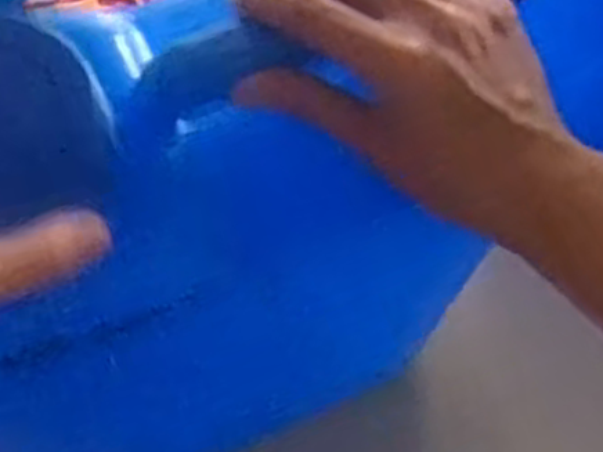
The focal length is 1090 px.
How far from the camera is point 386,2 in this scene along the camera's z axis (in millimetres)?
427

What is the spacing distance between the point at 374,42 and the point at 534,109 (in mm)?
72

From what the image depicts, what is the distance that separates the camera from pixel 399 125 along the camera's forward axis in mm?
435

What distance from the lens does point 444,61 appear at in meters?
0.420

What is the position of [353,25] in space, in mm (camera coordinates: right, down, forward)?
(20, -77, 425)

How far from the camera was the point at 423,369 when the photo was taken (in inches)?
30.96

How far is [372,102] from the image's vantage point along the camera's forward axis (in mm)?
433

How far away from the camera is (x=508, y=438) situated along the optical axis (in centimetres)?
78.3

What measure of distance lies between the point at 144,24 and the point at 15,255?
0.178 m

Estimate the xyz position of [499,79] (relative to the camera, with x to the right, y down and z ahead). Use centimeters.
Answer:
(7.8, -5.7, 43.6)

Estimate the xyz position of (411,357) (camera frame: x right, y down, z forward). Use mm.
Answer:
(77, 93, 777)

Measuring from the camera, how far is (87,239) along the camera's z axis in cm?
39.3

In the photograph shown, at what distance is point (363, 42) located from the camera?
42.6 cm

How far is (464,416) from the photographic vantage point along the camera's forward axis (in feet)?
2.584
